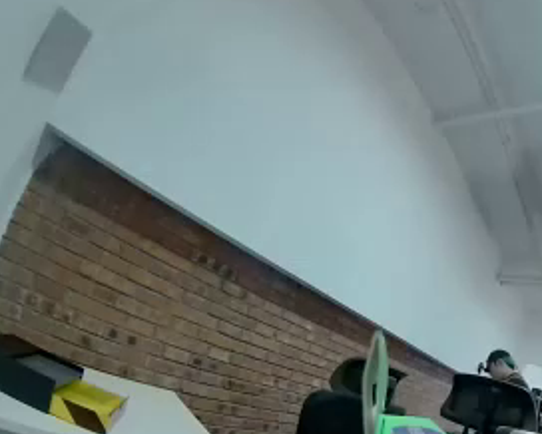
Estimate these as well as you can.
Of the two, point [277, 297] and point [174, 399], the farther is point [277, 297].
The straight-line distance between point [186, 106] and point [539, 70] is 2.11 m.
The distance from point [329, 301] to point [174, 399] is 1.00 m.
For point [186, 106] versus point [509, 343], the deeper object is point [509, 343].
